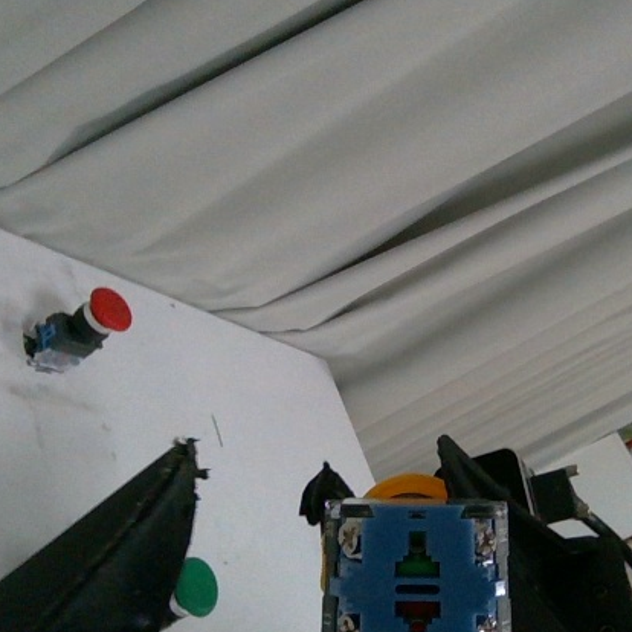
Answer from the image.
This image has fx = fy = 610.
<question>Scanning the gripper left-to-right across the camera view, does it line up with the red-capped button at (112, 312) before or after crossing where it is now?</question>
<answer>before</answer>
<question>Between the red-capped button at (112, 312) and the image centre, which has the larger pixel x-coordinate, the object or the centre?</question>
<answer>the centre</answer>
